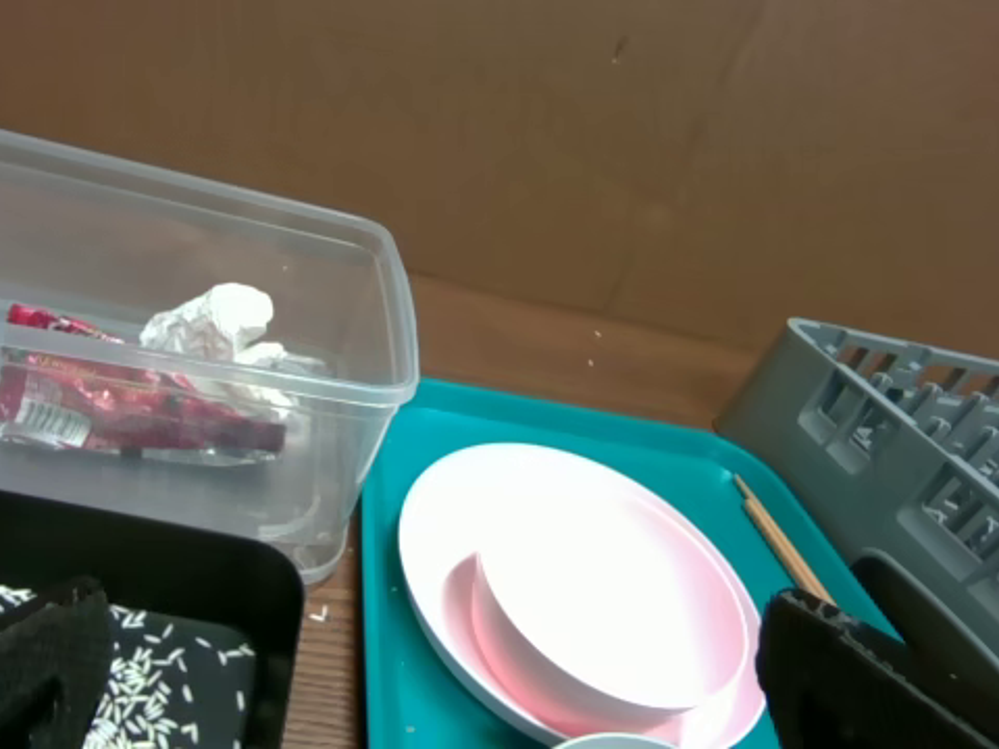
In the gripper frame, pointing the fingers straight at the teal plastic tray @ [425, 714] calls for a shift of 0.005 m to the left and 0.164 m down.
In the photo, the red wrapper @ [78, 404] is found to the left of the gripper.
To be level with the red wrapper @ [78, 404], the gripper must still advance 0.135 m.
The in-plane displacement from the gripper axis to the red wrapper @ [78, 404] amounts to 0.126 m to the left and 0.040 m down.
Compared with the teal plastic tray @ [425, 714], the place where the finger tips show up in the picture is higher.
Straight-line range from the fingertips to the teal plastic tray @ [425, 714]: 0.197 m.
